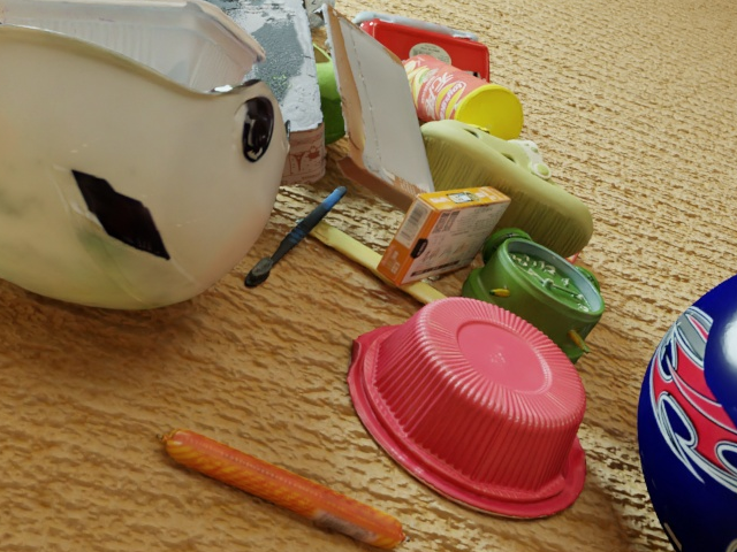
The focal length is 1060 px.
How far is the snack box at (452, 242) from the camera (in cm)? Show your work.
Opposite edges: (380, 276), (509, 198)
Actual size across the view ≈ 12.8 cm
Apparent size = sqrt((509 - 380)^2 + (276 - 198)^2) = 151 px
Depth = focal length * actual size / apparent size = 1060 * 12.8 / 151 = 89.9 cm
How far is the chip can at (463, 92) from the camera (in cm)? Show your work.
Opposite edges: (406, 75), (523, 124)
Actual size across the view ≈ 13.4 cm
Apparent size = sqrt((523 - 406)^2 + (124 - 75)^2) = 127 px
Depth = focal length * actual size / apparent size = 1060 * 13.4 / 127 = 111.8 cm
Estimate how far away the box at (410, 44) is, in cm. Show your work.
Opposite edges: (352, 20), (489, 52)
Actual size across the view ≈ 17.2 cm
Apparent size = sqrt((489 - 352)^2 + (52 - 20)^2) = 141 px
Depth = focal length * actual size / apparent size = 1060 * 17.2 / 141 = 129.3 cm
